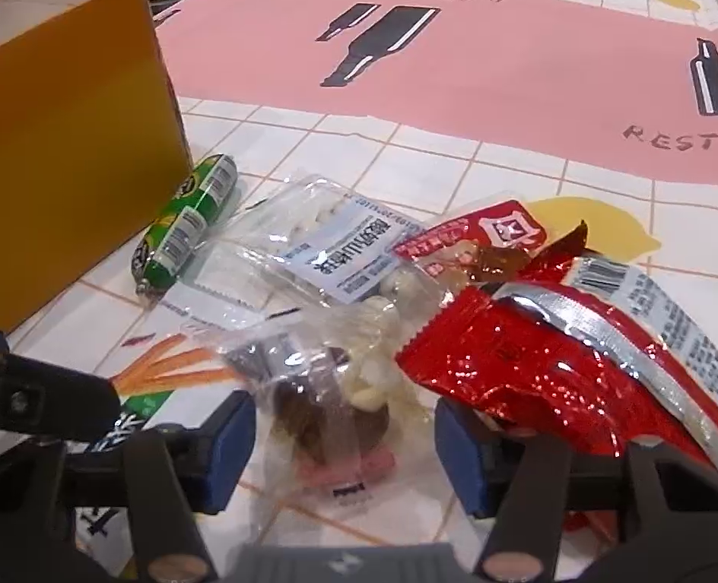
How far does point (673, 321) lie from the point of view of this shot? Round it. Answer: Measured from the camera, point (673, 321) is 15 cm away.
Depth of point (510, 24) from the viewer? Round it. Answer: Point (510, 24) has a depth from the camera of 41 cm.
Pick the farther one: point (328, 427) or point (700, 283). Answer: Checking point (328, 427) against point (700, 283), the farther from the camera turns out to be point (700, 283).
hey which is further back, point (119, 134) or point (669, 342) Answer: Comparing point (669, 342) and point (119, 134), the more distant object is point (119, 134).
